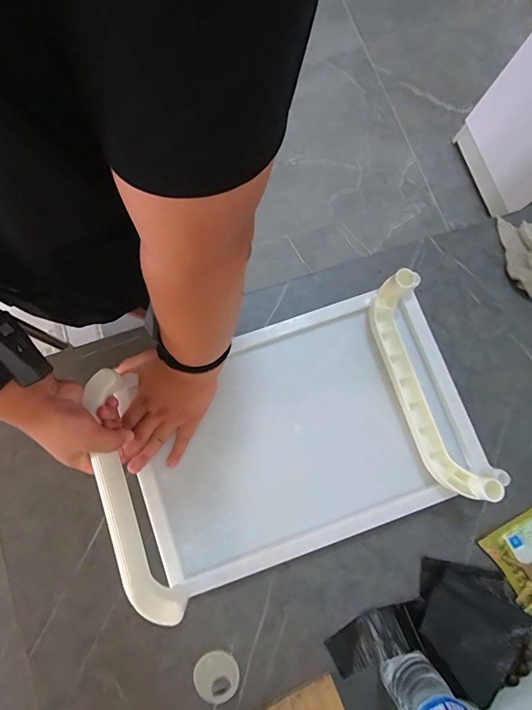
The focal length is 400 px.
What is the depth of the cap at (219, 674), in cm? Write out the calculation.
Edges: (216, 650), (216, 706)
Actual size: about 7.3 cm
Apparent size = 706 - 650 = 56 px
Distance from the camera = focal length * actual size / apparent size = 400 * 7.3 / 56 = 52.1 cm
